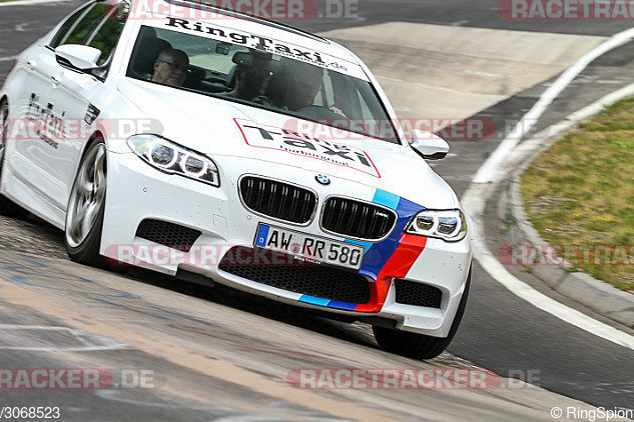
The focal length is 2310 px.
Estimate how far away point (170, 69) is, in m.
13.883
